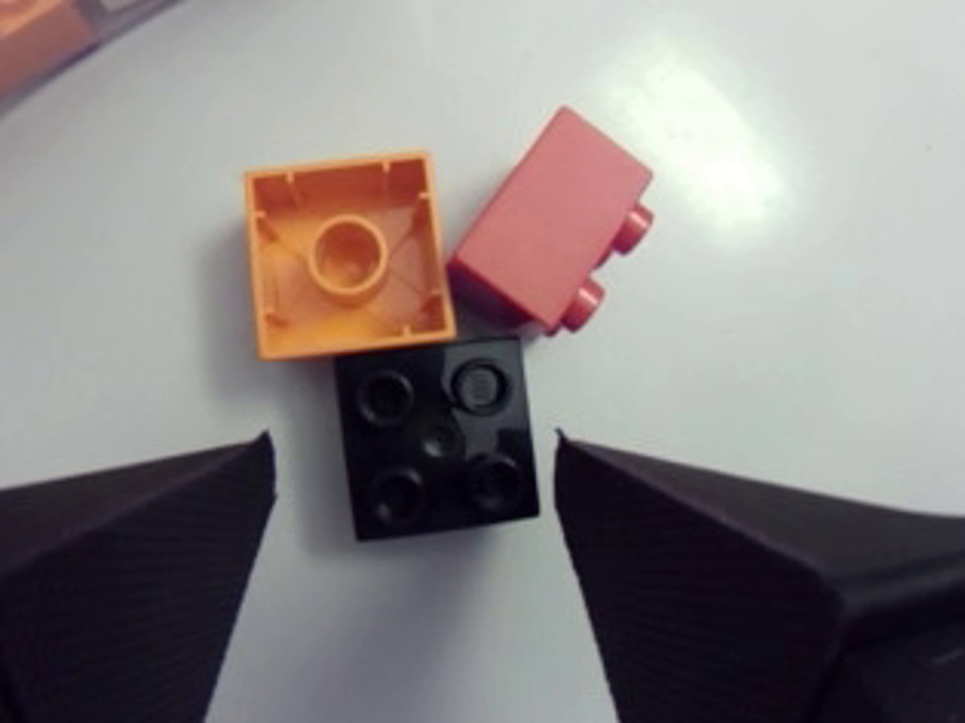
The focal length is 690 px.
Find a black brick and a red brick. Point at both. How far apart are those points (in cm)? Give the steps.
Black brick: at (436, 439), depth ≈ 11.2 cm
Red brick: at (549, 222), depth ≈ 10.5 cm
Offset in the image plane ≈ 3.9 cm
Depth offset = 11.2 − 10.5 = 0.7 cm
Distance = √(offset in the image plane² + depth offset²) = √(3.9² + 0.7²) = 4.0 cm
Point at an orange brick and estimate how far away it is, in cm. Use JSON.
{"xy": [353, 255], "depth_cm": 11.7}
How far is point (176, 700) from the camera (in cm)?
7.0
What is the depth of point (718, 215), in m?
0.139
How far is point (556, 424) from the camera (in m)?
0.132
